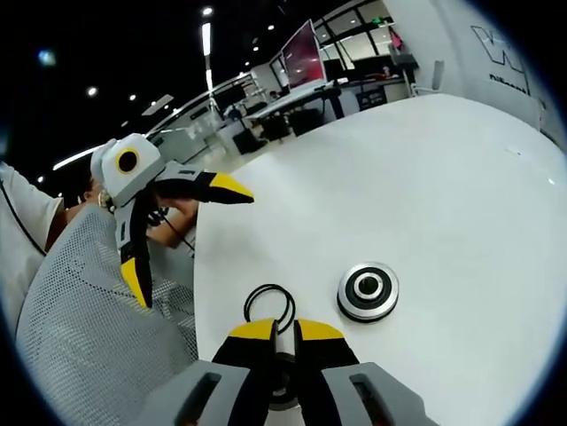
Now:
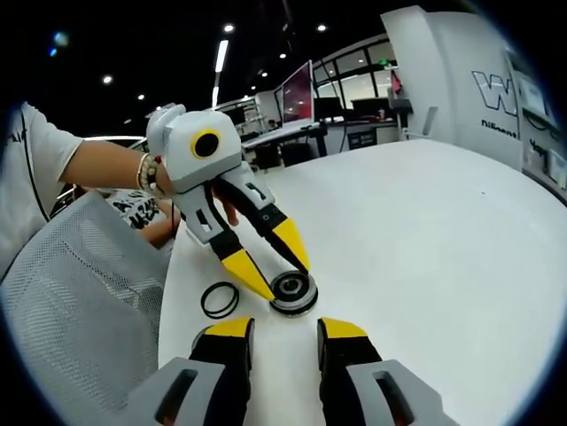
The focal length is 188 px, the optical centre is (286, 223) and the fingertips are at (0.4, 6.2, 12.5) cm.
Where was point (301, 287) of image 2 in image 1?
[382, 285]
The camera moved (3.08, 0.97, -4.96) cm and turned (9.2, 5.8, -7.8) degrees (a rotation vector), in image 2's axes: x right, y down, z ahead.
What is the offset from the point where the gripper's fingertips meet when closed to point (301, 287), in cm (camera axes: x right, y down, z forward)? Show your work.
Match in image 1: (382, 285)
Lens distortion: too large to triangulate
Depth: about 14.9 cm
Right of the camera: about 1.3 cm
Down from the camera: about 5.2 cm
From the fingertips = (right, down, depth) - fingertips = (1.3, 5.2, 14.9) - (0.4, 6.2, 12.5) = (0.9, -1.0, 2.4) cm
Is that point where the fingertips would close? no
